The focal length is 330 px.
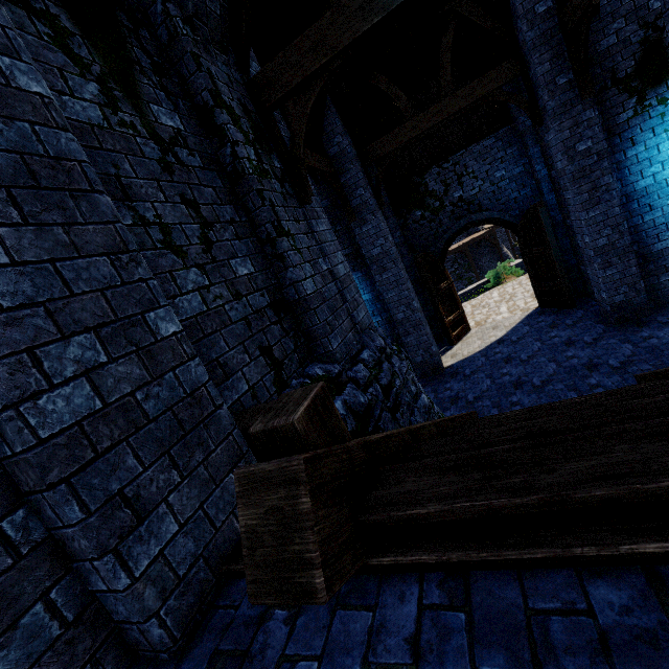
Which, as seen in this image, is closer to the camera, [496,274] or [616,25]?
[616,25]

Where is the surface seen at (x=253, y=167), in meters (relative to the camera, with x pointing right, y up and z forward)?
(-0.92, 1.89, 3.80)

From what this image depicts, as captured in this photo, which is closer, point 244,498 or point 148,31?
point 244,498

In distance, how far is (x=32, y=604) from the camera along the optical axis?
1.40 meters

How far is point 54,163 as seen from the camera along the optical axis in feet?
5.92

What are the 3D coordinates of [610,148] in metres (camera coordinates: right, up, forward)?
(6.37, 4.27, 7.71)

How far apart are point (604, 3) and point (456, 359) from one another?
8.82 meters

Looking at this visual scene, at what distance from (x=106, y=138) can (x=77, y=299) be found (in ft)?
5.26

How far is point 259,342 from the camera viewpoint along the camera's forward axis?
333 cm

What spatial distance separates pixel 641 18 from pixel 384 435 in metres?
10.5

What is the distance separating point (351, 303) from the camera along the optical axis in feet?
16.9

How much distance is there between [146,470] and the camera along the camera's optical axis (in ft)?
5.57

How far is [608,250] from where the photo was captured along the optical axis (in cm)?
809

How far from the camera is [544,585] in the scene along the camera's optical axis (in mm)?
1170

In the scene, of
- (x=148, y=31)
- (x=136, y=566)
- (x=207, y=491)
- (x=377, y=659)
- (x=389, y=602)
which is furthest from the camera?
(x=148, y=31)

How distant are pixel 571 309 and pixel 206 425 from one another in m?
11.9

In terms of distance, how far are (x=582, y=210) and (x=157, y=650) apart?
10340mm

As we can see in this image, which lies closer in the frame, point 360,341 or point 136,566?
point 136,566

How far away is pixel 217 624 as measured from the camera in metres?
1.62

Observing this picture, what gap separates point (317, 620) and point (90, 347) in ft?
5.35

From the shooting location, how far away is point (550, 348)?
8883 mm

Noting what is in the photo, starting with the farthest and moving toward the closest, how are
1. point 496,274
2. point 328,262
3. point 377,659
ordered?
point 496,274
point 328,262
point 377,659

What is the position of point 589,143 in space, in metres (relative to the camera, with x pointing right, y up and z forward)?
(5.76, 4.32, 7.57)
